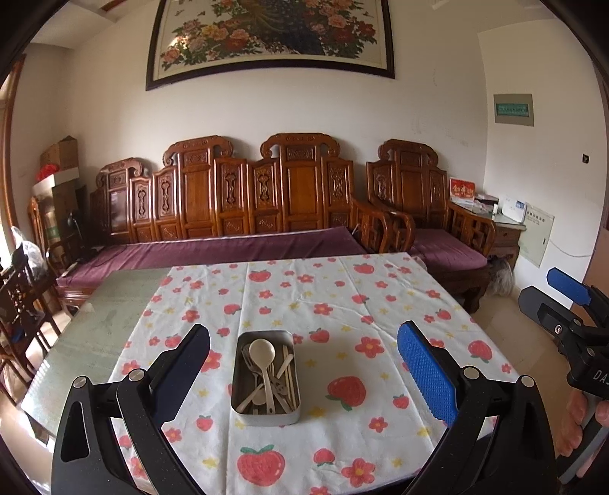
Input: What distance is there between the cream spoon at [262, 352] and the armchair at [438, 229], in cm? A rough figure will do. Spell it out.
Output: One hundred sixty-six centimetres.
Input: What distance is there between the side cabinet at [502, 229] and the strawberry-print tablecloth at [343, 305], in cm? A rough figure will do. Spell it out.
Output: One hundred forty-five centimetres.
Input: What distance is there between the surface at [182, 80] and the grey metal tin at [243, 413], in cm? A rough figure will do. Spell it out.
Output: One hundred eighty-five centimetres.
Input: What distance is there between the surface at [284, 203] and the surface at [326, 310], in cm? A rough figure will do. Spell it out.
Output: Ninety-nine centimetres.
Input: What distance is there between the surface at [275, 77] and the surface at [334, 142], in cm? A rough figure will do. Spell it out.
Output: Sixty-two centimetres.
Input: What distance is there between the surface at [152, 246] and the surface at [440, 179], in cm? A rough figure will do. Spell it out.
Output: Two hundred sixteen centimetres.
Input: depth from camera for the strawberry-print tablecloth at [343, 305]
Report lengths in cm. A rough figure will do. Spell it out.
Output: Sixty-seven centimetres.
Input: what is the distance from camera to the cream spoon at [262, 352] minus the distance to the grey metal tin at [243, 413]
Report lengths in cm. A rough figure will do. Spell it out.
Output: Twelve centimetres.
